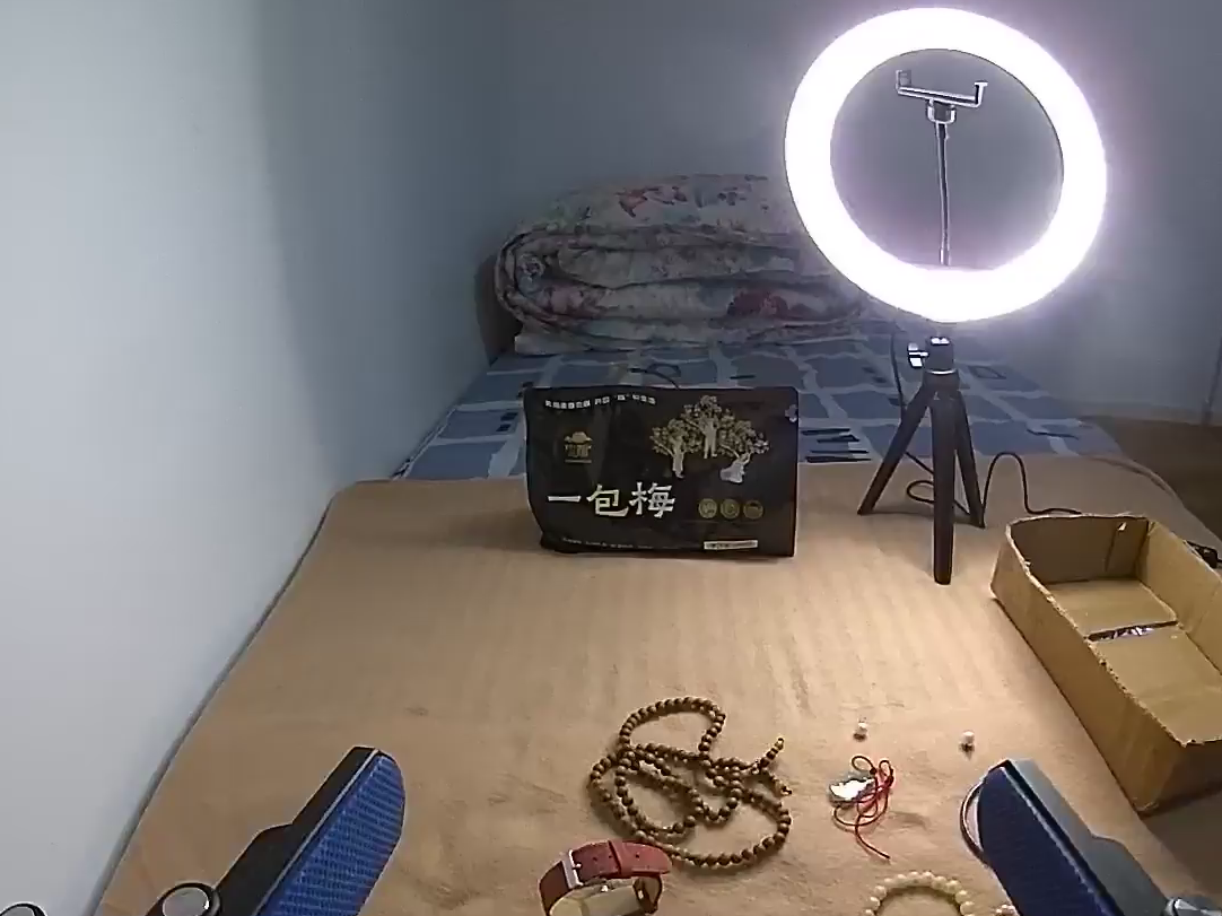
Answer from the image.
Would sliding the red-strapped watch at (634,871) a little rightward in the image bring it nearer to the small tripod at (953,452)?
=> yes
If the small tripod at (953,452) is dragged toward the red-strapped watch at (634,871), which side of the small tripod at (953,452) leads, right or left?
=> left
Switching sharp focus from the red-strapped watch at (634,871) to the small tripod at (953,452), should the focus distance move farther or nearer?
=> farther
